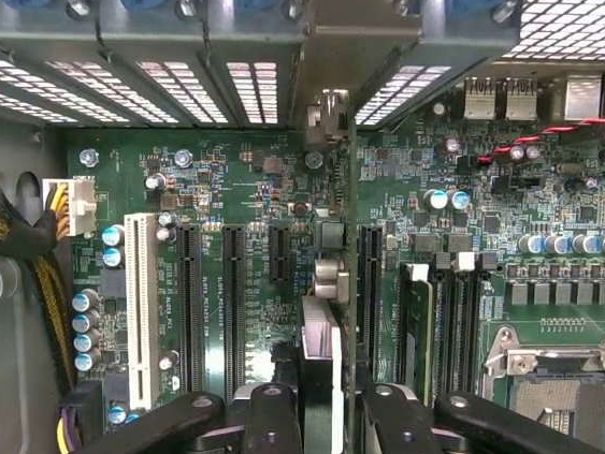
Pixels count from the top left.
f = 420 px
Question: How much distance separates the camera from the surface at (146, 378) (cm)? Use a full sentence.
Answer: The surface at (146, 378) appears at a camera distance of 18.1 cm.

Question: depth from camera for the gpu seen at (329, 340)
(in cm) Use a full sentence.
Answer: From where the picture was taken, the gpu seen at (329, 340) is about 12.5 cm away.

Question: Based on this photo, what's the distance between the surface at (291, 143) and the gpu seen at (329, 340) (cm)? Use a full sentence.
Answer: The distance from the surface at (291, 143) to the gpu seen at (329, 340) is 9.8 cm.

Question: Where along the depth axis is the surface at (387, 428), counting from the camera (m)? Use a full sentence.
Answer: The surface at (387, 428) lies at roughly 0.089 m from the camera.

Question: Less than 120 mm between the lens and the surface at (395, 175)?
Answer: no

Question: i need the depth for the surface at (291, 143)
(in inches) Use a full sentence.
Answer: Along the camera's viewing axis, the surface at (291, 143) is 7.5 in out.

